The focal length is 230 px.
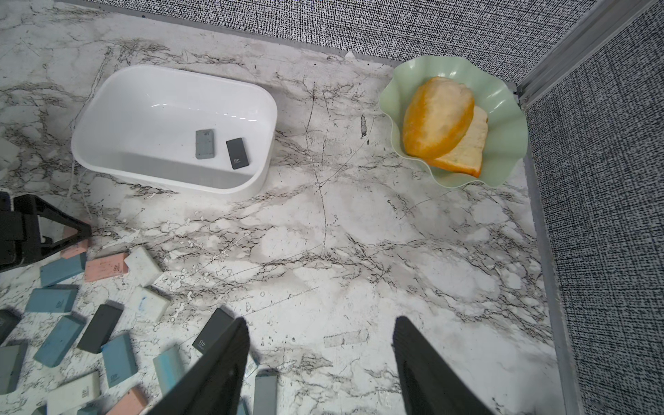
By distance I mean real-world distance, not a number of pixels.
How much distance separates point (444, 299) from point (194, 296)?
339mm

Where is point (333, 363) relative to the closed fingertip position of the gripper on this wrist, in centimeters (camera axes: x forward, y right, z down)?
(19.5, 1.3, 13.8)

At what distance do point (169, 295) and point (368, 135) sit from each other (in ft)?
1.218

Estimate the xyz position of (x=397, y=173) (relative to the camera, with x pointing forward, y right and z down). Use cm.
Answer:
(38.8, 12.3, -4.3)

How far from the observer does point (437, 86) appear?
340 millimetres

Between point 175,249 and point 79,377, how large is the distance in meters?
0.156

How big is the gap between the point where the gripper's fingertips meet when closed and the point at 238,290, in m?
0.250

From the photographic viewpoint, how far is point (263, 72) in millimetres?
440

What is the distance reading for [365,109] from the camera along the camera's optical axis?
42.7cm

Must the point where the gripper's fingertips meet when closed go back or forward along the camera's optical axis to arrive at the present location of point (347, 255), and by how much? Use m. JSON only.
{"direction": "forward", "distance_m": 0.241}

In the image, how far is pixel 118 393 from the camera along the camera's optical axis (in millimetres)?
263

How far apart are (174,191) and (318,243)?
0.746ft

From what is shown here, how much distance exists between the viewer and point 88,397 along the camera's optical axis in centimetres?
25.3

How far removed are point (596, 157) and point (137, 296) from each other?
0.676m

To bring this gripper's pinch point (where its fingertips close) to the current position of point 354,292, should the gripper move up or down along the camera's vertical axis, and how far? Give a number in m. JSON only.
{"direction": "down", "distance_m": 0.067}

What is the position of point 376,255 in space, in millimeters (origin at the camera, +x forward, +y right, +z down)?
(340, 78, 73)

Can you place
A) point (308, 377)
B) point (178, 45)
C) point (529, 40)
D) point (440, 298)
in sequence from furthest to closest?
point (178, 45) → point (529, 40) → point (440, 298) → point (308, 377)

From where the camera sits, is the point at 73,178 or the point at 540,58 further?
the point at 540,58

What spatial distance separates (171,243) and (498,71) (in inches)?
25.08

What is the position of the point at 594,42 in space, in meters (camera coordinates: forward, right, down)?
(0.360, 0.421, -0.228)

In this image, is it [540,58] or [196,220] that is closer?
[196,220]

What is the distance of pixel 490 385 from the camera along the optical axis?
296 millimetres

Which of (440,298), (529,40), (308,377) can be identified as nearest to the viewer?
(308,377)

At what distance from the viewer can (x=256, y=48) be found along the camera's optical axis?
0.458m

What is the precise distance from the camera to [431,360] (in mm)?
70

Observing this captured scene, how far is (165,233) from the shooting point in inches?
12.91

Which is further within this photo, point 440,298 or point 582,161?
point 582,161
